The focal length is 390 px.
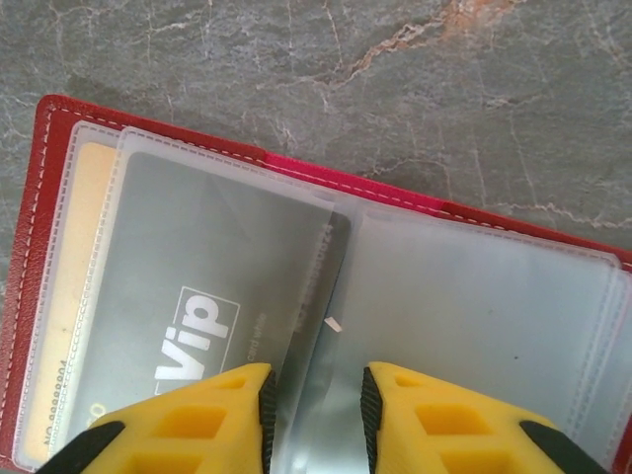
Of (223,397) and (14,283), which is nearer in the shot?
(223,397)

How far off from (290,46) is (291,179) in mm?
33

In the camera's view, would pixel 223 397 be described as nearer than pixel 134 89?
Yes

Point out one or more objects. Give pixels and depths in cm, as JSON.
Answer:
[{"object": "yellowish-tan card", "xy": [84, 248], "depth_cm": 9.7}]

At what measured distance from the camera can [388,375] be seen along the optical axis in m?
0.08

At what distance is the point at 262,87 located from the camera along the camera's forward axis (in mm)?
94

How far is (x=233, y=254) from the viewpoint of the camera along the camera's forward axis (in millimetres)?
91

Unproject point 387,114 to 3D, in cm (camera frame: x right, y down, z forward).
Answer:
(1.6, -2.8, 9.0)

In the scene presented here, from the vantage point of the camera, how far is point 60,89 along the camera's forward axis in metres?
0.10

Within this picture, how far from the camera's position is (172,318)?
94 mm

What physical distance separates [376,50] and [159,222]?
6.6cm

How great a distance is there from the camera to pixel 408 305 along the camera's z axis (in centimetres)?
8.4

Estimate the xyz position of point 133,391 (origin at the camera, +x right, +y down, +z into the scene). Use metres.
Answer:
(-0.047, 0.040, 0.098)

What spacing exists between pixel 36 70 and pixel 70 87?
1.1cm

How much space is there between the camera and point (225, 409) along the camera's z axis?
0.224ft

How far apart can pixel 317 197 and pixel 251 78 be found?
0.04 m

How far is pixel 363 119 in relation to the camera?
0.300 ft
